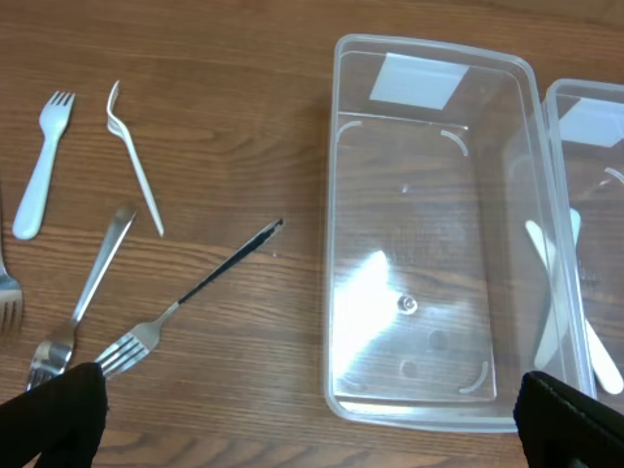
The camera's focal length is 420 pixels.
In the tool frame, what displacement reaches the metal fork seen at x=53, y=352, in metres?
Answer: left: 0.210 m, then down: 0.162 m, then forward: 0.191 m
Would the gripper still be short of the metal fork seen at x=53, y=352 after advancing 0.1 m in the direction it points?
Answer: yep
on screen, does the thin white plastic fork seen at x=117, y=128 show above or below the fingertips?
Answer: above
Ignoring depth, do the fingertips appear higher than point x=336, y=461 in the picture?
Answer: yep
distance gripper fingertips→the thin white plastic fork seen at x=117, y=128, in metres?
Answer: 0.399 m
